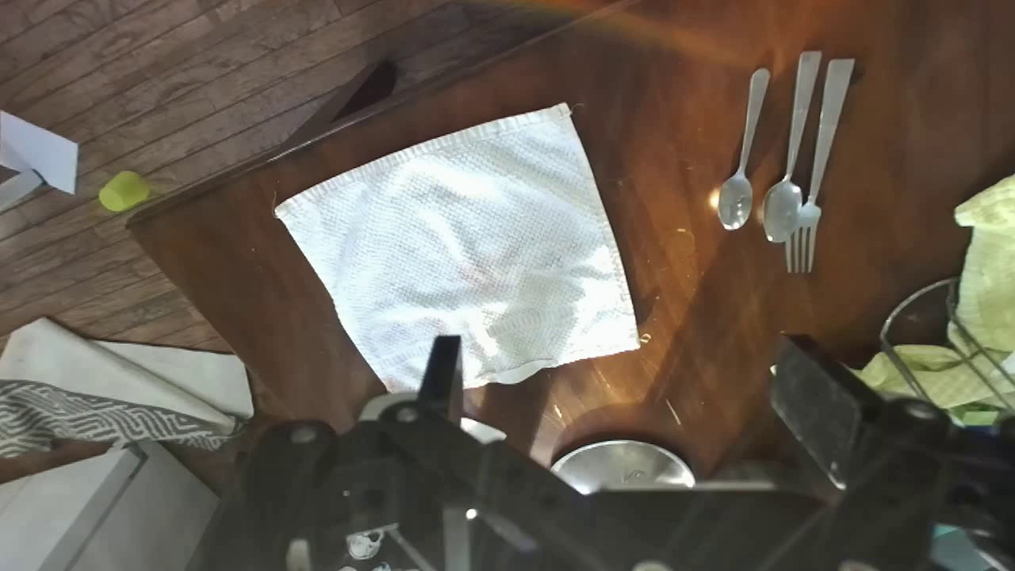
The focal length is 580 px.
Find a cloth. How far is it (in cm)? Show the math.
Pixel: (453, 236)
Edges: (336, 306), (607, 221)
Size in pixels = sqrt((607 - 336)**2 + (306 - 221)**2) = 284 px
Actual size ~ 29.0 cm
Depth = focal length * actual size / size in pixels = 580 * 29.0 / 284 = 59.2 cm
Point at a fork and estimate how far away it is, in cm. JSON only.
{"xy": [840, 66], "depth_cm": 44.8}
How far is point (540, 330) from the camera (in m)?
0.609
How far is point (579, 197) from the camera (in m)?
0.522
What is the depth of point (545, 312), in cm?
59.5
